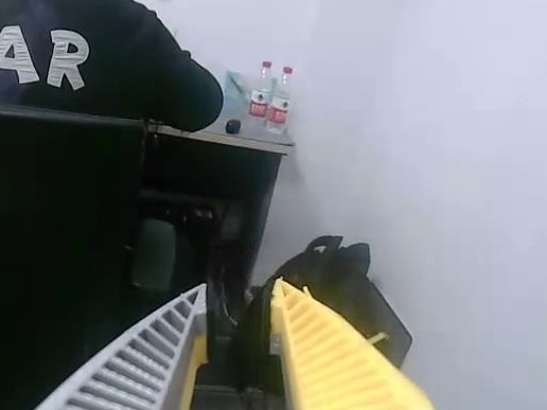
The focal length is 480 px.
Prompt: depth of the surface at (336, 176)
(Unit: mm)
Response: 1526 millimeters

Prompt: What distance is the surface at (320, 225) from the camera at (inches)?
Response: 63.4 inches

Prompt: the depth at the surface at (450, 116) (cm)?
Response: 104.2 centimeters

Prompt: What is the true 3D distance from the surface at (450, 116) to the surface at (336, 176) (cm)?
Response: 52.5 centimeters

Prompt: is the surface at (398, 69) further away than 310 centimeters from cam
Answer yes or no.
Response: No

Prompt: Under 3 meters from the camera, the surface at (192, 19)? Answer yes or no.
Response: Yes

